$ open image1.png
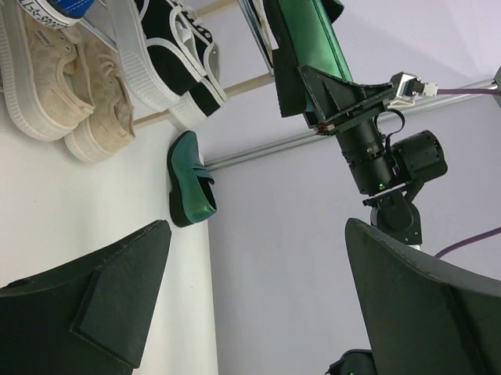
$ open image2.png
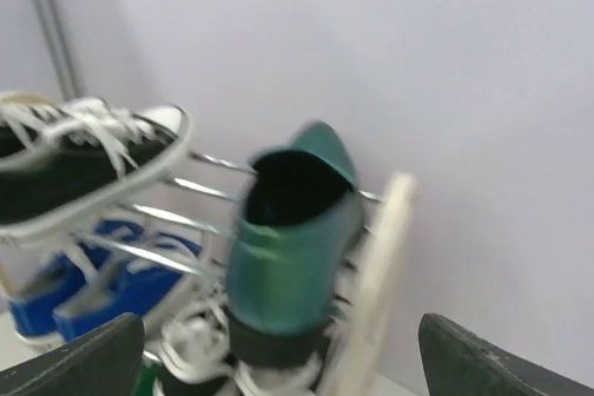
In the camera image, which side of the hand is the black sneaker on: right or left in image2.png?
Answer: Left.
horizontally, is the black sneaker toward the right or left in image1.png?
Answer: Left.
